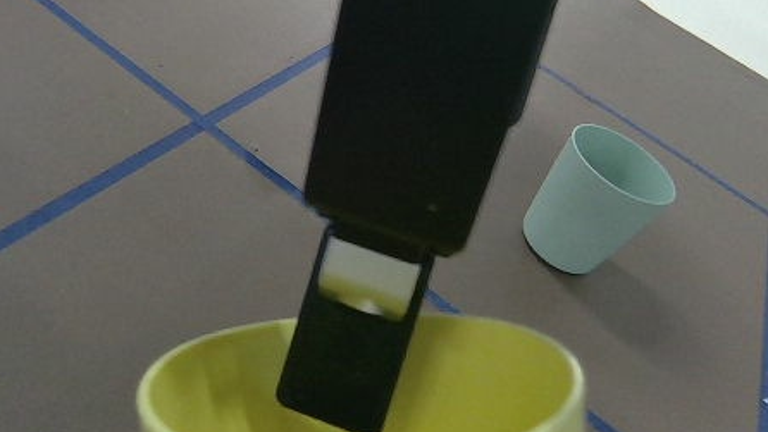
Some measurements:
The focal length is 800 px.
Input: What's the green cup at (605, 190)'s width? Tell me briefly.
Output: About 6.8cm across.
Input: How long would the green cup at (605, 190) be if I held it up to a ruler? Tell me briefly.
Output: Best guess, 10.2cm.
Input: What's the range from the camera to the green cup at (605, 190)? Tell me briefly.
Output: Depth: 50.6cm.
